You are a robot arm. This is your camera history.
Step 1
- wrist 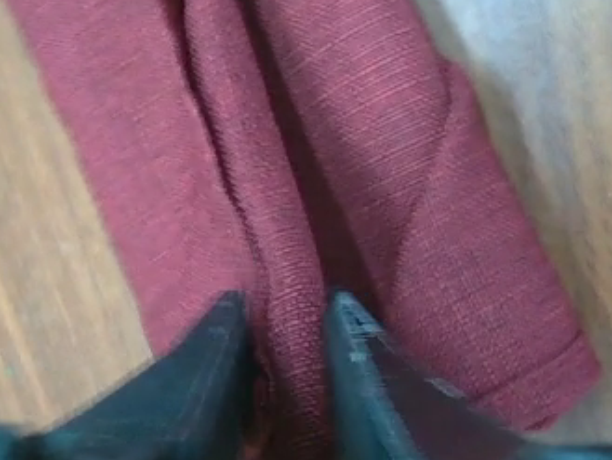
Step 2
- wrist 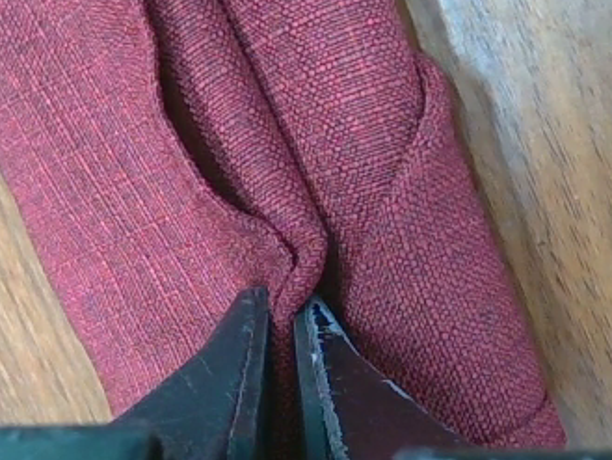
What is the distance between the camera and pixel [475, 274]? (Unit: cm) 12.7 cm
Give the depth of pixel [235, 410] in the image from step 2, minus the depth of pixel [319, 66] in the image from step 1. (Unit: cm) -7.2 cm
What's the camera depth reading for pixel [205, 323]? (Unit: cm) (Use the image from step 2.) 15.1 cm
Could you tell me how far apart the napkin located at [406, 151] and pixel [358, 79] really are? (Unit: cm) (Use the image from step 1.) 1.9 cm
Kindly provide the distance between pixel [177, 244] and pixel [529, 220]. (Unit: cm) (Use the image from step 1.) 7.9 cm
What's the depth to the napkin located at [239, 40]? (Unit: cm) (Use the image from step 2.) 13.3 cm
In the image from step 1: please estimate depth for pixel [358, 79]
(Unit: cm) 15.5 cm
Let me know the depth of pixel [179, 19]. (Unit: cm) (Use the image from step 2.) 13.1 cm
